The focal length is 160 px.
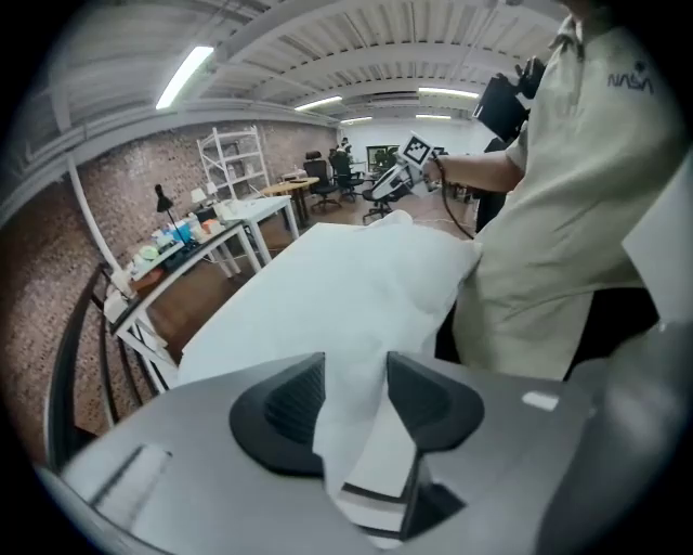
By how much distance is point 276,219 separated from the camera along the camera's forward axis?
3223mm

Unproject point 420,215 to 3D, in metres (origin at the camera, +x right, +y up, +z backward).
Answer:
(1.327, 1.090, -2.819)

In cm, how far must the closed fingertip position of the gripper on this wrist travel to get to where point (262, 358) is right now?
31.4

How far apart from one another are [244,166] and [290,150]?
5.857 ft

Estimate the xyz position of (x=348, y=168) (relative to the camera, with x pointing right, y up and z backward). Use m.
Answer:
(-0.038, 2.559, -3.583)

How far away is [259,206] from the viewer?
138.2cm

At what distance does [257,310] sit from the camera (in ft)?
1.373

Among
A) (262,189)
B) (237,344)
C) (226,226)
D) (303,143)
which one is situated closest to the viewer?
(237,344)

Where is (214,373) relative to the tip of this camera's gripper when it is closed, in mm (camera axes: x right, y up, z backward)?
(-326, -183, -174)

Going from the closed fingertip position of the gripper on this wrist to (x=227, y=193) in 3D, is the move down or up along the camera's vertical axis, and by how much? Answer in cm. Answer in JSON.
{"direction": "up", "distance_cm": 167.7}

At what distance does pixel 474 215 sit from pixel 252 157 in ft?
16.258

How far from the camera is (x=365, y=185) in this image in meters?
4.406

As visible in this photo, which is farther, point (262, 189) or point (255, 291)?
point (262, 189)

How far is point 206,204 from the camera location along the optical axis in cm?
227.0

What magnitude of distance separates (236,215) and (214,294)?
3.315ft

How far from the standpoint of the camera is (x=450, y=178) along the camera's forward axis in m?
0.353

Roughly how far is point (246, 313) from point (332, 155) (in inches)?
168.58

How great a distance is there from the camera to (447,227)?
239.0 centimetres

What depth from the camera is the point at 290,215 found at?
1613 millimetres

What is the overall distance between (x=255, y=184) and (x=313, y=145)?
9.801 ft

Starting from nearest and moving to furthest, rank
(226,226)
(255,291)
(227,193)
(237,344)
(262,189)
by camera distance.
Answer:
1. (237,344)
2. (255,291)
3. (226,226)
4. (227,193)
5. (262,189)

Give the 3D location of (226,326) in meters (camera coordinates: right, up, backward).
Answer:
(-0.342, -0.149, -0.381)

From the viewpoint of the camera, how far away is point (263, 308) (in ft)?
1.380

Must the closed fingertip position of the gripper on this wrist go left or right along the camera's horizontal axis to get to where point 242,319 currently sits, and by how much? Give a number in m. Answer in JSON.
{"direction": "left", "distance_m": 0.308}

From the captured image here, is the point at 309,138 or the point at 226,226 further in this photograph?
the point at 309,138

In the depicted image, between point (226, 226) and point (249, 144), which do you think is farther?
point (249, 144)

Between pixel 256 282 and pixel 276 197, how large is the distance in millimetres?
1454
